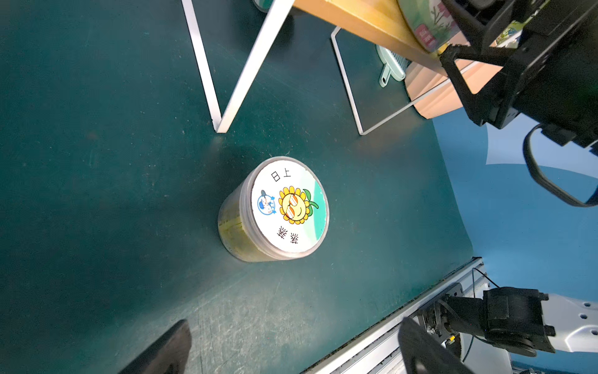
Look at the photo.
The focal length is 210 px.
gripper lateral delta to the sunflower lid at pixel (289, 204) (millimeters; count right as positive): -5
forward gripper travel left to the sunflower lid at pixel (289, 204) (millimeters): 87
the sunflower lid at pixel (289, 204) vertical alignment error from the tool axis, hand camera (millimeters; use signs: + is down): -8
